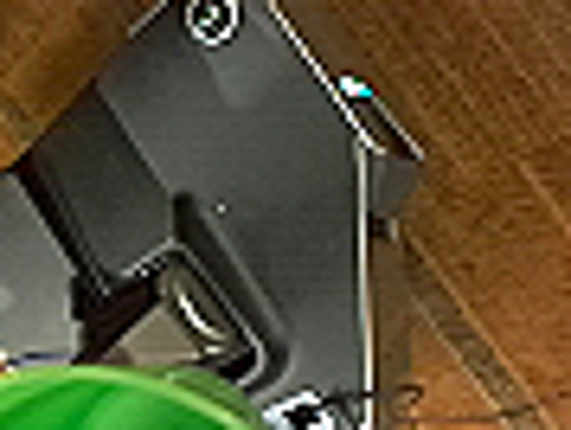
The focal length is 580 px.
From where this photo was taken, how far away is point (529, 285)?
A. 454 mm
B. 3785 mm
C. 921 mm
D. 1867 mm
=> C
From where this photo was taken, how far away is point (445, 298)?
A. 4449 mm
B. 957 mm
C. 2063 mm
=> B
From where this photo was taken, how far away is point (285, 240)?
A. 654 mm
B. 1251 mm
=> A
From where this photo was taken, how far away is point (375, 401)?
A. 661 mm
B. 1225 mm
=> A
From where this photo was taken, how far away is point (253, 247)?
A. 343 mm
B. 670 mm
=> B
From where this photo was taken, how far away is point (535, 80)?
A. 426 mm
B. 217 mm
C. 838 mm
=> C
